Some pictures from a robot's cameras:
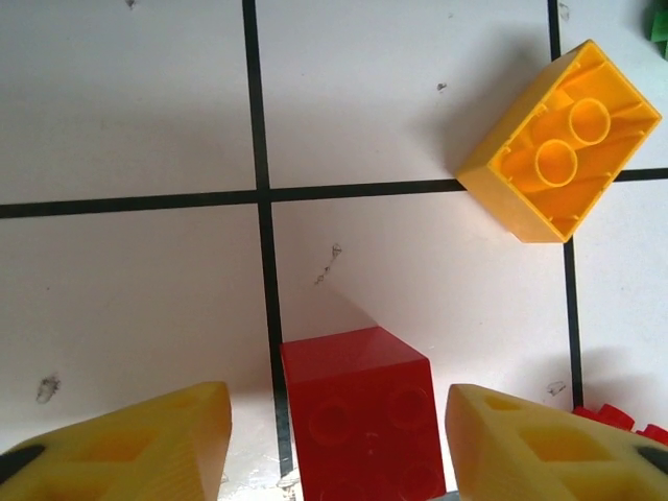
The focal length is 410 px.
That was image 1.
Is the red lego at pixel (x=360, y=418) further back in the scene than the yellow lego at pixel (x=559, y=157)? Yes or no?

no

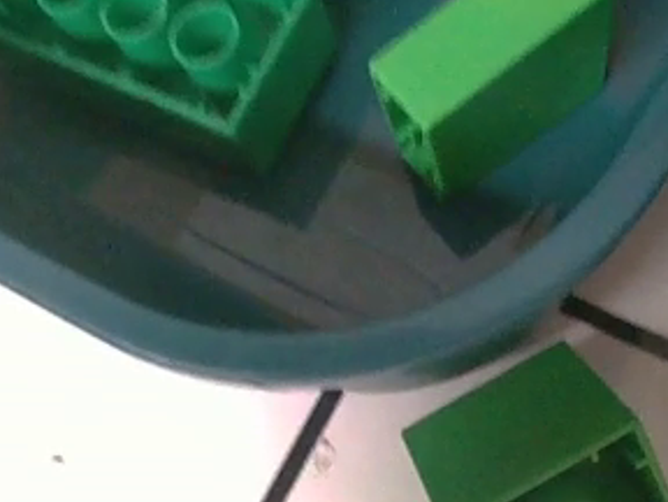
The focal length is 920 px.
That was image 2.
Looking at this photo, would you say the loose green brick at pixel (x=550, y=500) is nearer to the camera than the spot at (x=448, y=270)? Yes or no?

yes

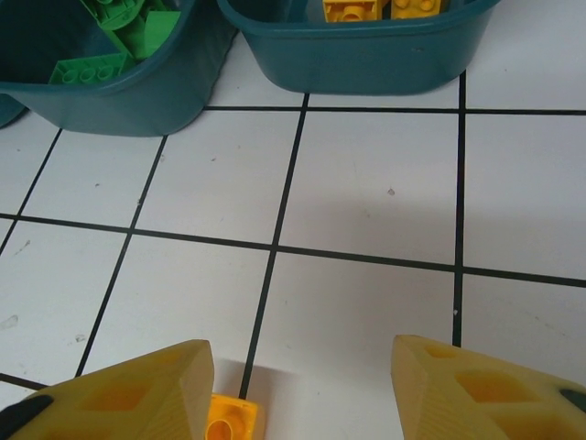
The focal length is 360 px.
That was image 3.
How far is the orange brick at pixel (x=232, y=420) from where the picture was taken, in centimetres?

15.8

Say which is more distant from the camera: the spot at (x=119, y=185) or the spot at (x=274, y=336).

spot at (x=119, y=185)

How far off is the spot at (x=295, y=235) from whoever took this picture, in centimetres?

21.1

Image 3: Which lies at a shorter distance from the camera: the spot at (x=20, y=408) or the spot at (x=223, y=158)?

spot at (x=20, y=408)

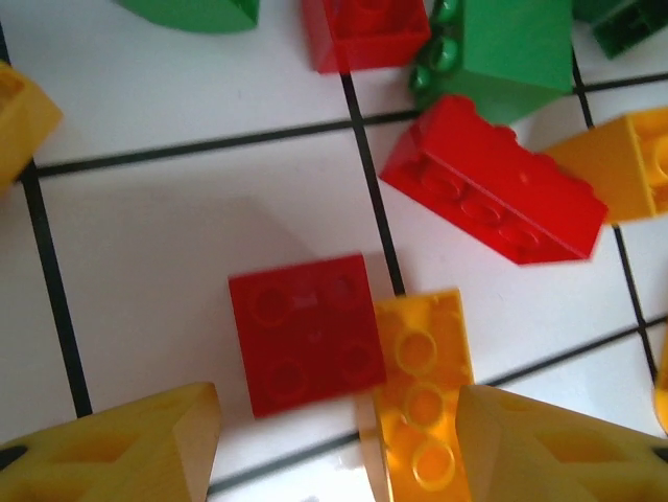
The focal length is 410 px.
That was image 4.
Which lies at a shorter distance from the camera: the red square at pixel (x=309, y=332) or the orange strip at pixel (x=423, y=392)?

red square

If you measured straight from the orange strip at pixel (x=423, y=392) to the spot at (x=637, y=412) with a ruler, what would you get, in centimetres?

10.7

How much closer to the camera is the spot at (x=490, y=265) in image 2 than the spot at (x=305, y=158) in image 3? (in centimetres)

6.5

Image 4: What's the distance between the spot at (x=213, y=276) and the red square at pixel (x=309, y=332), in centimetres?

4.7

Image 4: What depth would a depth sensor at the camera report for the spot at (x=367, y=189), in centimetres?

14.0

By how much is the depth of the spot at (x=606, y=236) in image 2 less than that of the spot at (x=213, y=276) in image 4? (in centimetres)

2.8

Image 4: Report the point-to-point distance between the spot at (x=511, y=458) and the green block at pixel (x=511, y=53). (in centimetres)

11.0

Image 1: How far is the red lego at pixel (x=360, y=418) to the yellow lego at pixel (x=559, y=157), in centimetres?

8.9

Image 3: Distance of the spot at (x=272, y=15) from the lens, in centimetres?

26.6

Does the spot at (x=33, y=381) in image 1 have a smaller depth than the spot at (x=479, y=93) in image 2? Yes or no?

yes

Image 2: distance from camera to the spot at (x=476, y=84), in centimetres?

14.4

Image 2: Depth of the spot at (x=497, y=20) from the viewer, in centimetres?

14.7

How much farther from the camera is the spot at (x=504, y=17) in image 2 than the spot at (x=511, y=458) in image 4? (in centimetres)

7.9

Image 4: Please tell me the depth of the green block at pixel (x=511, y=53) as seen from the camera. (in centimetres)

12.2

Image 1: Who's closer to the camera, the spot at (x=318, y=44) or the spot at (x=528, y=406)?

spot at (x=528, y=406)

